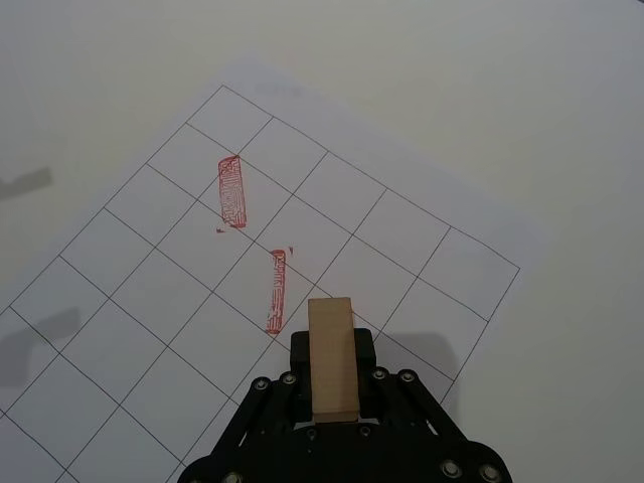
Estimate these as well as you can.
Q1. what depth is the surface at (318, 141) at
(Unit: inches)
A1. 8

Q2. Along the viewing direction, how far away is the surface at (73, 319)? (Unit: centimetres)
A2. 19

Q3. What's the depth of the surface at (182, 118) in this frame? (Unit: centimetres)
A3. 22

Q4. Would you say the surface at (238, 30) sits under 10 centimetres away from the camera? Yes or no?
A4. No.

